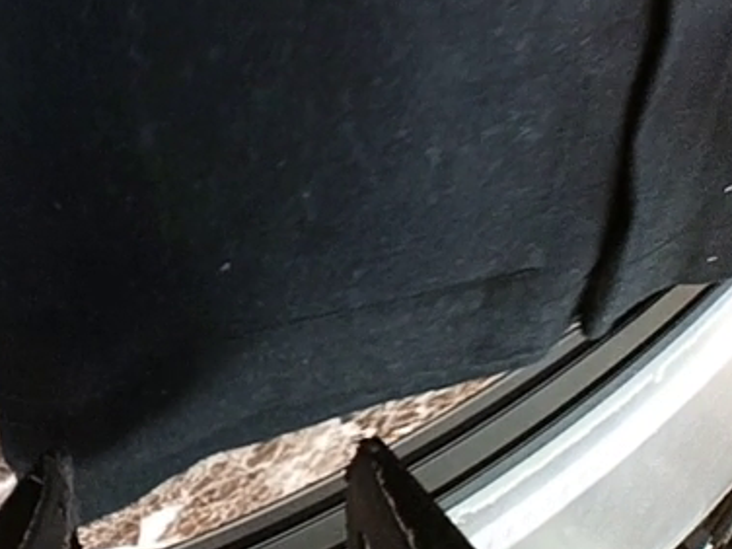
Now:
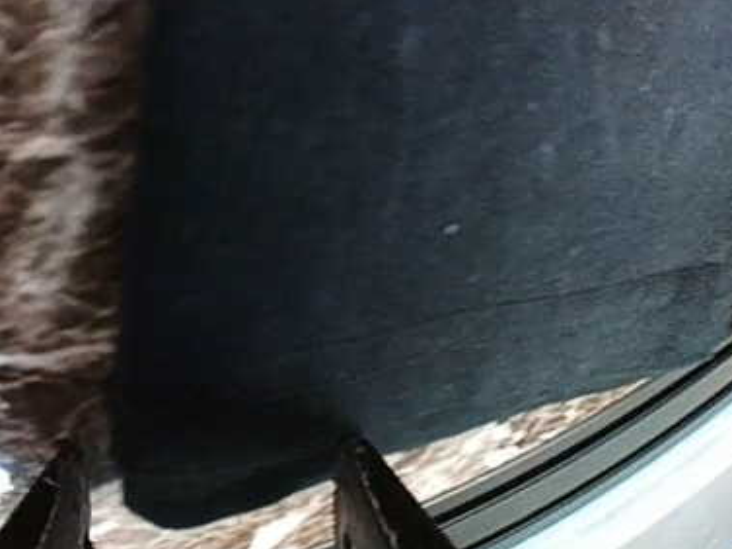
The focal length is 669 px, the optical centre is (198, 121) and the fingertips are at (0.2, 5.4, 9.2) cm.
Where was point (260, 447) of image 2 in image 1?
[110, 451]
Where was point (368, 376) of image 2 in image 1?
[186, 388]
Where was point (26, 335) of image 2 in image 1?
out of view
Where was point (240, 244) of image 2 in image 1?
[55, 290]
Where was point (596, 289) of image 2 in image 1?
[391, 301]
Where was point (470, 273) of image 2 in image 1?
[254, 299]
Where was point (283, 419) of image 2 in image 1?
[126, 423]
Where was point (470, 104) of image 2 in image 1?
[218, 170]
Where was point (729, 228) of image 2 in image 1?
[539, 237]
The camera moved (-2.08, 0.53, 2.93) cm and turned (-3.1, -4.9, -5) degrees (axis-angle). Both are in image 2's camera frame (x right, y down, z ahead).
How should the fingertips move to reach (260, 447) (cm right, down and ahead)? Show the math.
In image 1: (110, 451)
Lens distortion: too large to triangulate
Estimated depth ≈ 9.4 cm
Right of the camera ≈ 0.9 cm
Down from the camera ≈ 5.0 cm
Offset = (right, down, depth) − fingertips = (0.9, 5.0, 9.4) − (0.2, 5.4, 9.2) = (0.7, -0.4, 0.2) cm
Between the fingers? yes
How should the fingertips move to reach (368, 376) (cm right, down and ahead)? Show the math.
In image 1: (186, 388)
Lens distortion: too large to triangulate
Estimated depth ≈ 9.3 cm
Right of the camera ≈ 2.5 cm
Down from the camera ≈ 3.8 cm
Offset = (right, down, depth) − fingertips = (2.5, 3.8, 9.3) − (0.2, 5.4, 9.2) = (2.3, -1.6, 0.1) cm
Between the fingers? maybe
